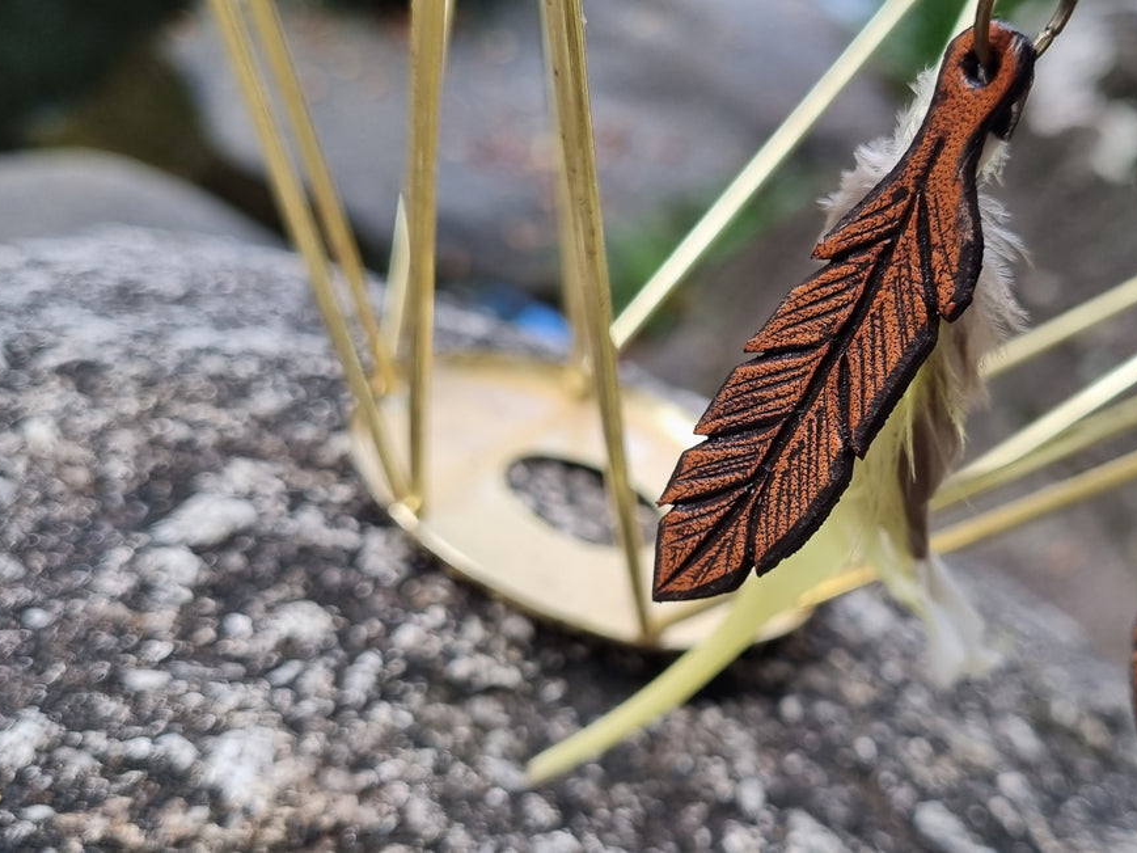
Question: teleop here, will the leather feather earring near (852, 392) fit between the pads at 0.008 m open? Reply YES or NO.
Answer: NO

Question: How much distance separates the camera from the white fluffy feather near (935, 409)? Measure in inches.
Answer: 5 in

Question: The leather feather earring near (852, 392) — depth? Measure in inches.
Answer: 5 in

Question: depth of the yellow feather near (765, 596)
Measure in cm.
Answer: 14 cm

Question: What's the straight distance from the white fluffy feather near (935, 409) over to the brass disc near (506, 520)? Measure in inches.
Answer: 3 in

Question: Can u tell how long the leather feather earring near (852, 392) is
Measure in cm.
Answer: 7 cm

